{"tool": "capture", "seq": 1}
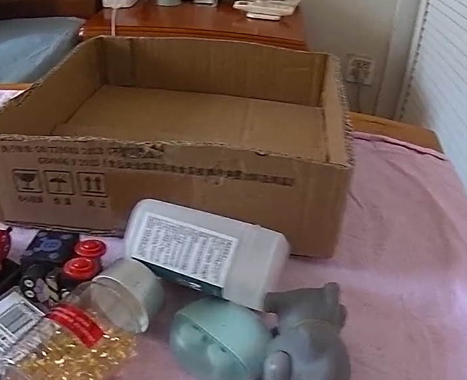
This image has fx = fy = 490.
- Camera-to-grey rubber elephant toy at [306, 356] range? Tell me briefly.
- Roughly 21.3 cm from the viewpoint.
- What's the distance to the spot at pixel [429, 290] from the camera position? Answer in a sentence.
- That's 32.6 cm.
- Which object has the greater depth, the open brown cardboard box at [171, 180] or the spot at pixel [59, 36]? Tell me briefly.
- Looks like the spot at pixel [59, 36].
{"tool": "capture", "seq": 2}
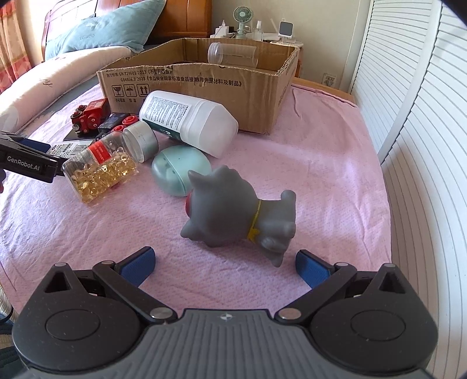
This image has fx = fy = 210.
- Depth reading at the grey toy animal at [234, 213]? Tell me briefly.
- 12.5 cm, roughly.
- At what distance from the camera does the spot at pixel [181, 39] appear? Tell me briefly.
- 37.1 cm or so.
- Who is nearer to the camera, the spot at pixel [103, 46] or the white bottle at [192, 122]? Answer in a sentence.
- The nearer one is the white bottle at [192, 122].
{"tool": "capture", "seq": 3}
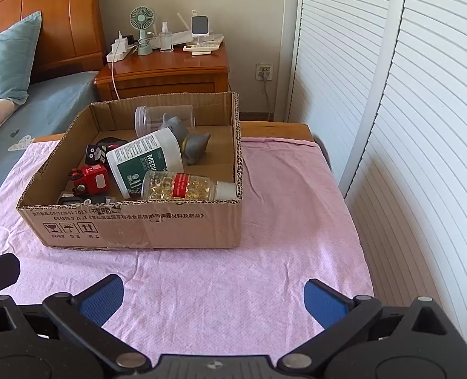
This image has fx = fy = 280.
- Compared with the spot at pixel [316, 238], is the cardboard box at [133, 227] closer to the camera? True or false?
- true
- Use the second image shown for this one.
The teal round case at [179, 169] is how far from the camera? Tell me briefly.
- About 17.7 cm from the camera.
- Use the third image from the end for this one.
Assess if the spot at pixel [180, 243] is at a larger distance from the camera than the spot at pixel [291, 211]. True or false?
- false
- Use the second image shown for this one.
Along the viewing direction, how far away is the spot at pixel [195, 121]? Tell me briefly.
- Close to 16.8 cm.
